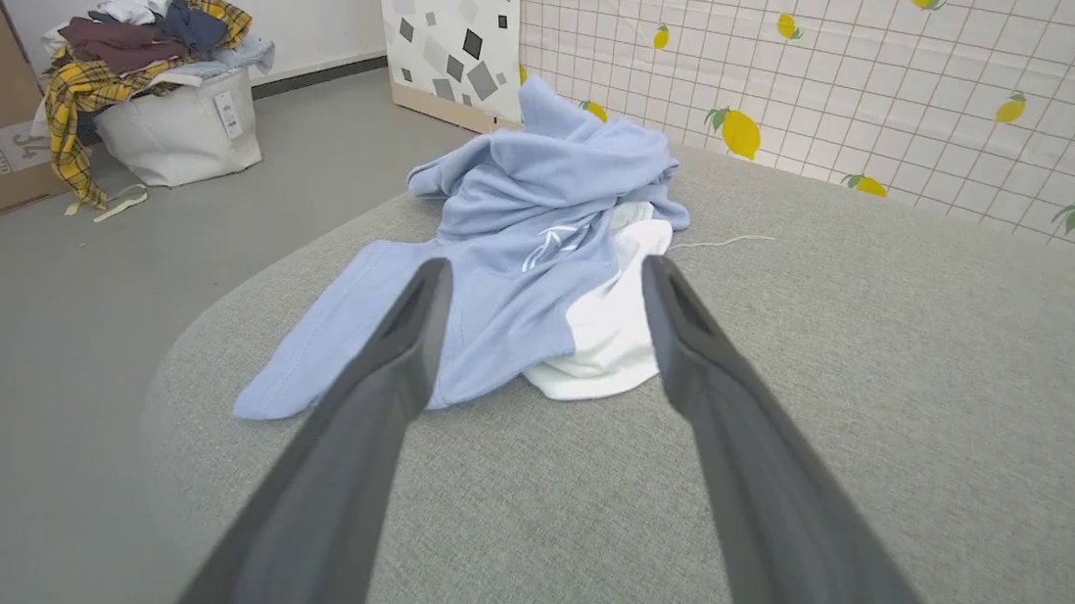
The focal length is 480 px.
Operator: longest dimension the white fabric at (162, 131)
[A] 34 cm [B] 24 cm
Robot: [A] 34 cm
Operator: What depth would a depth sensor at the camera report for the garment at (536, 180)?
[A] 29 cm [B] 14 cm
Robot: [A] 29 cm
